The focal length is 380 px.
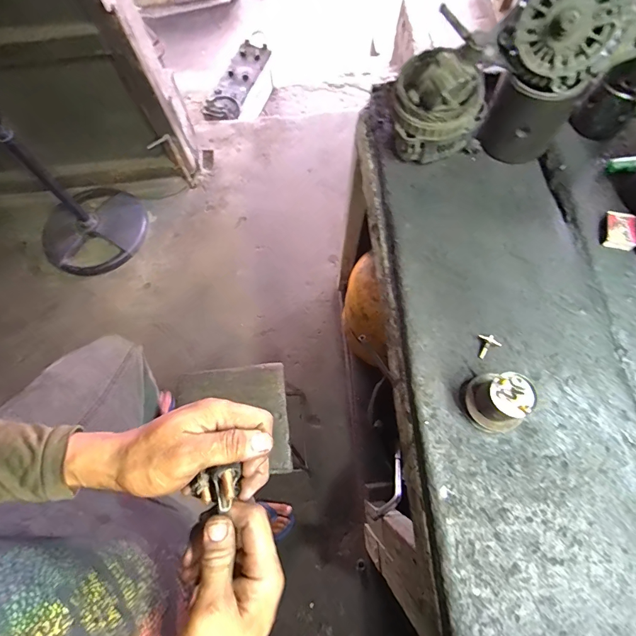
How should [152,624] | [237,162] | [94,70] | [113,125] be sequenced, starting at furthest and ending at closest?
[237,162], [113,125], [94,70], [152,624]

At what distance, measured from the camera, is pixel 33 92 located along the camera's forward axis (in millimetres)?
1300

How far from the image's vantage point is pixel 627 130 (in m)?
0.65

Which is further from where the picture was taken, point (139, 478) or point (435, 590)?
point (435, 590)

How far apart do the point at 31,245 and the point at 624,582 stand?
2.00m

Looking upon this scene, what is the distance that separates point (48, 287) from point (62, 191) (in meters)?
0.44

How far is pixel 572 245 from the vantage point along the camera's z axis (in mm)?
582

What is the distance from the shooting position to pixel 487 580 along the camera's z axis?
43.3cm

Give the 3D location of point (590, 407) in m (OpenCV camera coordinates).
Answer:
(0.359, 0.118, 0.499)

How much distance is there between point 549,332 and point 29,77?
1676mm

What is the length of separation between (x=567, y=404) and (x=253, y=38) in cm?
247.5

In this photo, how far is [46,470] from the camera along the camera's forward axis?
0.28 m

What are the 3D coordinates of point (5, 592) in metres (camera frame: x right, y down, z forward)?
(-0.185, 0.163, 0.224)

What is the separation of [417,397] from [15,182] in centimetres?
211.4

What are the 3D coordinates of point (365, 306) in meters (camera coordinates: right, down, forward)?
(0.118, -0.027, 0.938)

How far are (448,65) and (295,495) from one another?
1.22m

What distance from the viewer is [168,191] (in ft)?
5.64

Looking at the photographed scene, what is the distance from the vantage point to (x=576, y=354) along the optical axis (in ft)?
1.72

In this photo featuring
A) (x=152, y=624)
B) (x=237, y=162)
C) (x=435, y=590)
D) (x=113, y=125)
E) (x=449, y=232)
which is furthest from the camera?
(x=237, y=162)

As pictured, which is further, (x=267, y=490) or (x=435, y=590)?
(x=267, y=490)

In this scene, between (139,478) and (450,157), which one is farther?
(450,157)

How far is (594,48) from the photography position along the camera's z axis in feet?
1.54

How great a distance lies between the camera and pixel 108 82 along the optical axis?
1.28 meters
